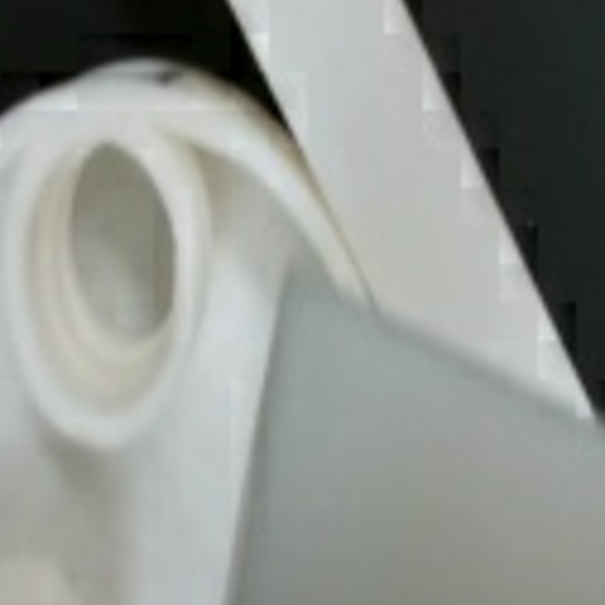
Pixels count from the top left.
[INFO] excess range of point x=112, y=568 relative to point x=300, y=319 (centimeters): 8.8
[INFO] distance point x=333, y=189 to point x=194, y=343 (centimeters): 3.8
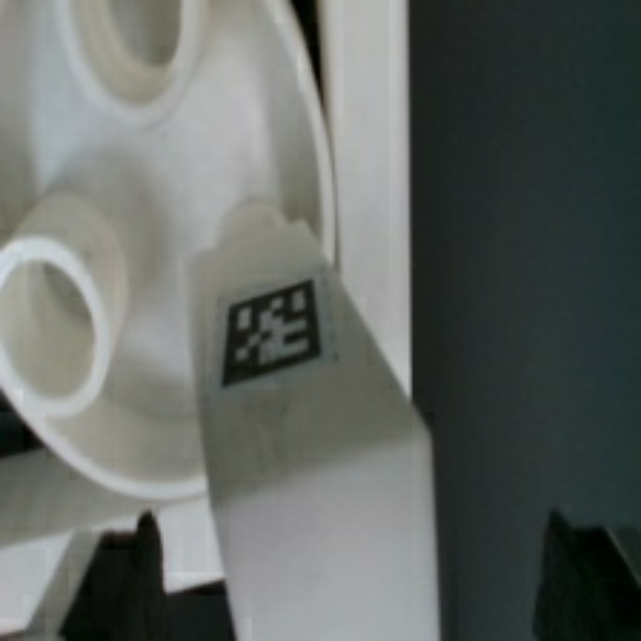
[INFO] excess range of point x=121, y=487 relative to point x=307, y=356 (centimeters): 5.4
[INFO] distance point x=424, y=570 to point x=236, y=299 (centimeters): 5.4
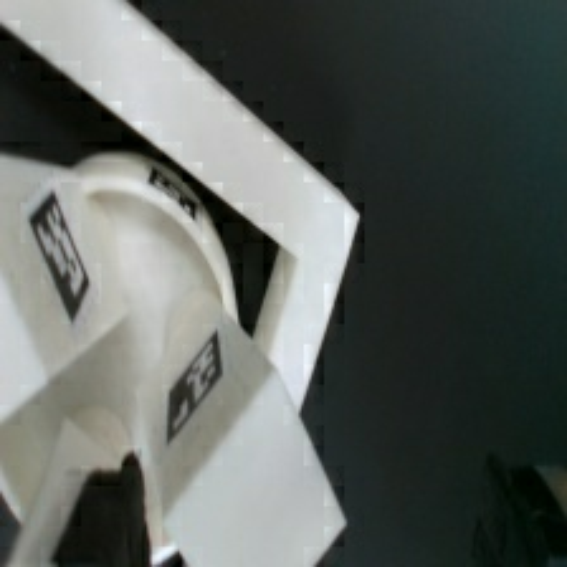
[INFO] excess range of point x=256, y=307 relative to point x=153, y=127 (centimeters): 5.1
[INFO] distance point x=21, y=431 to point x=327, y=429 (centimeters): 14.2
